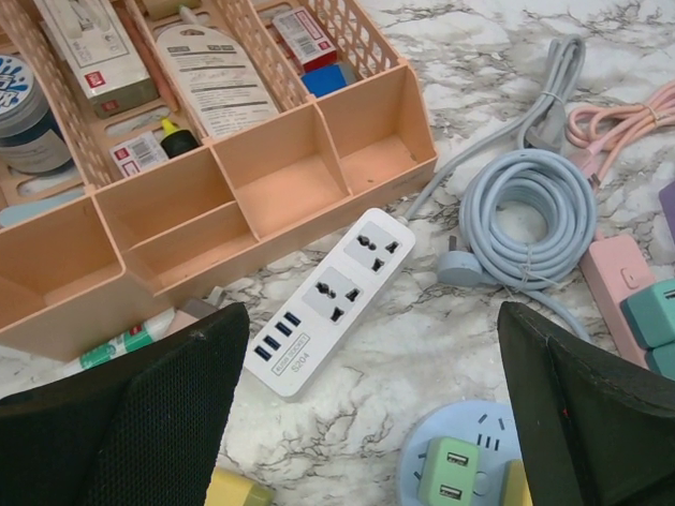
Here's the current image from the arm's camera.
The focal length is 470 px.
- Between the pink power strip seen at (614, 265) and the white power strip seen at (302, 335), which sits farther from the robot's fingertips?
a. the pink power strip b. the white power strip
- a.
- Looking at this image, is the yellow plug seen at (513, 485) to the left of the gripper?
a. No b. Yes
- a.
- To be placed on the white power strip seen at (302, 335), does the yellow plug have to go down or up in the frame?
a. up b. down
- a.
